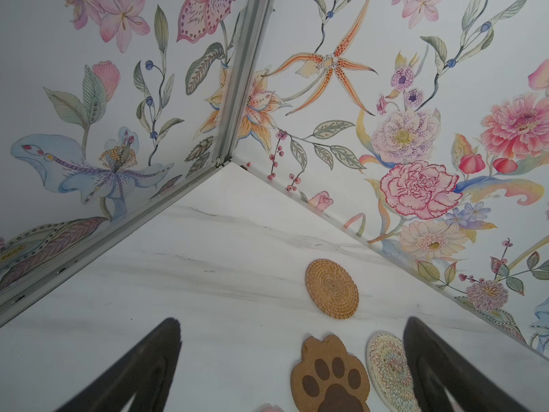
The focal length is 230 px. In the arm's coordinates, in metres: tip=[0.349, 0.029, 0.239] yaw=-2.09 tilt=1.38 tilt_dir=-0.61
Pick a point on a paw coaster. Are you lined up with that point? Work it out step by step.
Paw coaster: at (330, 387)
Where the gripper would land if it went straight down: below the picture
Error right in the picture ~ 0.153 m
Error up in the picture ~ 0.051 m
Picture right, in the arm's axes = (cos(yaw), sin(yaw)) = (cos(-2.09), sin(-2.09)) = (-0.496, -0.868)
Picture up, in the arm's axes = (-sin(yaw), cos(yaw)) = (0.868, -0.496)
Move = error right * picture right + error up * picture up = 0.153 * (-0.496, -0.868) + 0.051 * (0.868, -0.496) = (-0.032, -0.158) m
Target = tip + move = (0.349, 0.029) + (-0.032, -0.158) = (0.317, -0.129) m
Length of the move = sqrt((-0.032)**2 + (-0.158)**2) = 0.161 m
Lined up (within 0.02 m)? 0.161 >= 0.02, so no
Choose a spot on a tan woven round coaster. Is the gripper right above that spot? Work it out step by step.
Tan woven round coaster: at (330, 285)
Where the gripper would land if it went straight down: below the picture
Error right in the picture ~ 0.176 m
Error up in the picture ~ 0.195 m
Picture right, in the arm's axes = (cos(yaw), sin(yaw)) = (cos(-2.09), sin(-2.09)) = (-0.496, -0.868)
Picture up, in the arm's axes = (-sin(yaw), cos(yaw)) = (0.868, -0.496)
Move = error right * picture right + error up * picture up = 0.176 * (-0.496, -0.868) + 0.195 * (0.868, -0.496) = (0.082, -0.249) m
Target = tip + move = (0.349, 0.029) + (0.082, -0.249) = (0.431, -0.220) m
Length of the move = sqrt(0.082**2 + (-0.249)**2) = 0.262 m
Lined up (within 0.02 m)? 0.262 >= 0.02, so no
